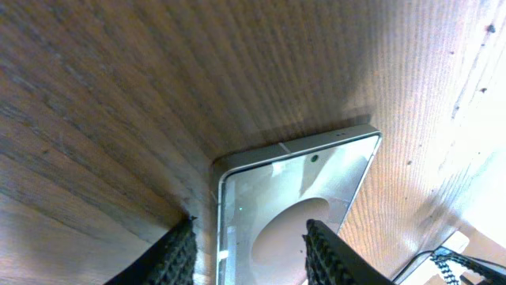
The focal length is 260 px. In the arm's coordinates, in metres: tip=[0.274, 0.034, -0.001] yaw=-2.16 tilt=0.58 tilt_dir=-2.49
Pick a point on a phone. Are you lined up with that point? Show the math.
Phone: pixel (292, 190)
Where the gripper would land: (242, 220)
Offset right in the image ≈ 0.023 m
Offset up in the image ≈ 0.006 m
Image right, in the arm's axes = (cos(yaw), sin(yaw)) = (cos(-2.16), sin(-2.16)) = (-0.556, -0.831)
Image up, in the arm's axes = (-sin(yaw), cos(yaw)) = (0.831, -0.556)
Move = offset right × image right + offset up × image up = 0.023 × (-0.556, -0.831) + 0.006 × (0.831, -0.556) = (-0.008, -0.022) m
New position = tip + move = (0.274, 0.034) + (-0.008, -0.022) = (0.266, 0.012) m
Length of the move = √((-0.008)² + (-0.022)²) = 0.023 m
Lined up (within 0.02 m)? 0.023 ≥ 0.02, so no
